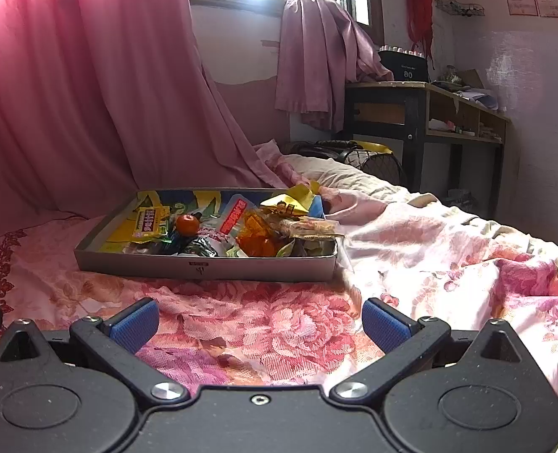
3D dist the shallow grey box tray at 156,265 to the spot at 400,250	34.1 centimeters
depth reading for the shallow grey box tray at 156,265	37.0 centimeters
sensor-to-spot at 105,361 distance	6.2 centimeters
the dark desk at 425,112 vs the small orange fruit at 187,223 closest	the small orange fruit
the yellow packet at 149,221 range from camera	42.9 centimeters
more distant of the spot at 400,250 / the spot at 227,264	the spot at 400,250
